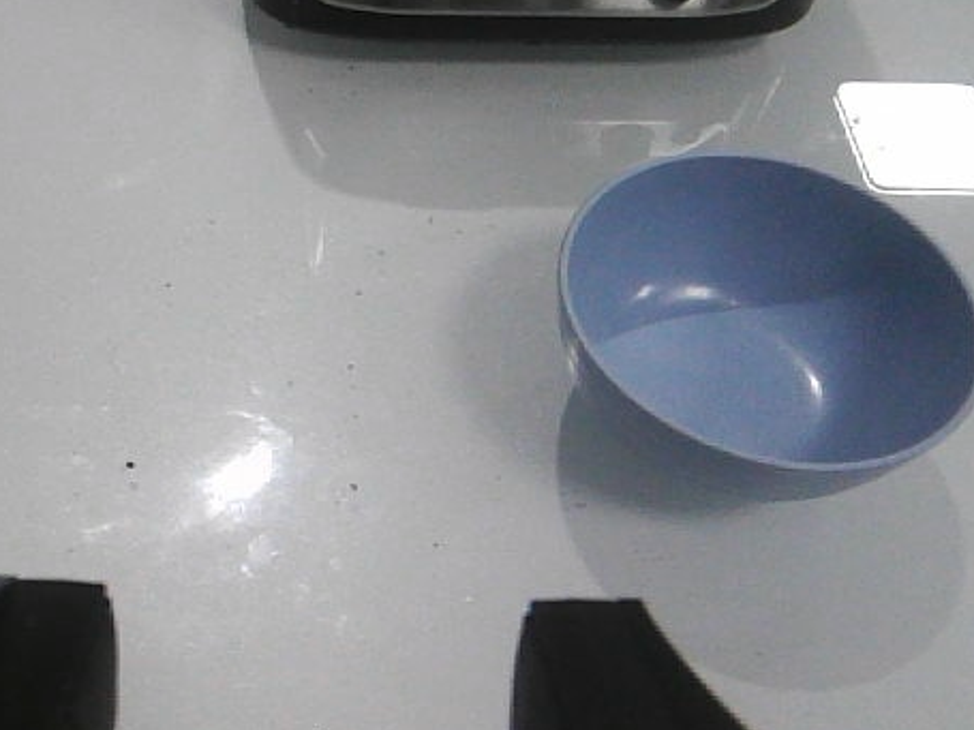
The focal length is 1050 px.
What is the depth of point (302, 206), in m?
0.437
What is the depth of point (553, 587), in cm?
34.1
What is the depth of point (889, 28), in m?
0.513
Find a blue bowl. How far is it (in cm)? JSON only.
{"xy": [765, 326], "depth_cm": 39.6}
